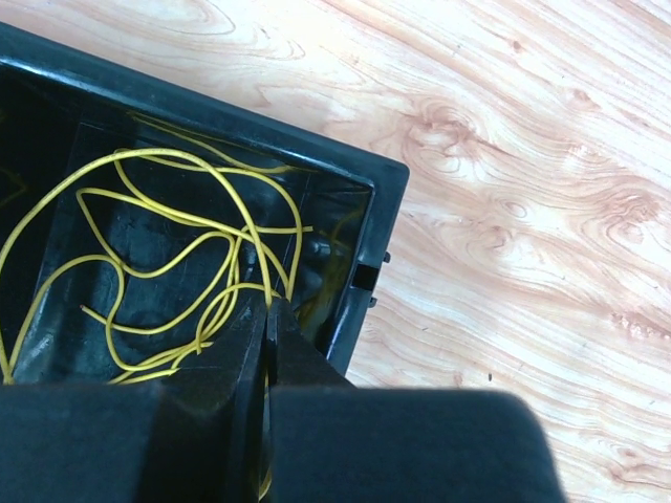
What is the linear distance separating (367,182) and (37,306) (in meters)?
0.140

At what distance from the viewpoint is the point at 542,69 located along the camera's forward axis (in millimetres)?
232

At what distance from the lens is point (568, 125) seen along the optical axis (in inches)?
9.48

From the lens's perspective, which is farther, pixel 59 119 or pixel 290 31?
pixel 290 31

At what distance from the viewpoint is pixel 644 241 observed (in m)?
0.264

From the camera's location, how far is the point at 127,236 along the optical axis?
0.180 m

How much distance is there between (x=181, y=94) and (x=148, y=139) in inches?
2.74

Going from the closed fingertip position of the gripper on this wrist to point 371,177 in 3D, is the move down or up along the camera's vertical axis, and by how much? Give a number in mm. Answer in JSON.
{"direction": "up", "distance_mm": 40}

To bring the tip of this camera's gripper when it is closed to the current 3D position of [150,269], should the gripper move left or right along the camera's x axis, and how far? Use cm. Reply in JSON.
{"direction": "left", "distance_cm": 5.7}

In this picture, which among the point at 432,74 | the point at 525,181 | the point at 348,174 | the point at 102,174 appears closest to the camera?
the point at 348,174

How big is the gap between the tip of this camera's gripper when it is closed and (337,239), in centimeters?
3.1

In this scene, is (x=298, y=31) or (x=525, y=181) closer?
(x=298, y=31)

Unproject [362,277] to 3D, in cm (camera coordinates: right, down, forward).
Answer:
(0.7, 0.7, 13.3)

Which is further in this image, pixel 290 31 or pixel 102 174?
pixel 290 31

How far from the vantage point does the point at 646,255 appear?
266 mm

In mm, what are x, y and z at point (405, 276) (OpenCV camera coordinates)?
(33, 12, 224)

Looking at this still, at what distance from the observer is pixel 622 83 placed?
0.247 m

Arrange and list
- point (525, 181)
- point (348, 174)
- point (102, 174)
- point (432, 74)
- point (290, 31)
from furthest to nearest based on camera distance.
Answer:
point (525, 181) → point (432, 74) → point (290, 31) → point (102, 174) → point (348, 174)

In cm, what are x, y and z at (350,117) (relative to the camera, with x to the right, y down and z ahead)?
(0.6, -6.1, 20.7)

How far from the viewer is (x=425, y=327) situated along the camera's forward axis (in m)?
0.231

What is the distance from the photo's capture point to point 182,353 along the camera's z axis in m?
0.186

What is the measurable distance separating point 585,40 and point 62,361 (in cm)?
29.0

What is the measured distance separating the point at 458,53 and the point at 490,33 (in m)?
0.019

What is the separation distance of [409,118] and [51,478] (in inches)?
8.24

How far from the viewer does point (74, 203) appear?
0.172 metres

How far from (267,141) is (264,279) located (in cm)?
7.7

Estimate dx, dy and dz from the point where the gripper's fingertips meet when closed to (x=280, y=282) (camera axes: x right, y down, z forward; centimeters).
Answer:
(-0.2, -0.6, 4.3)
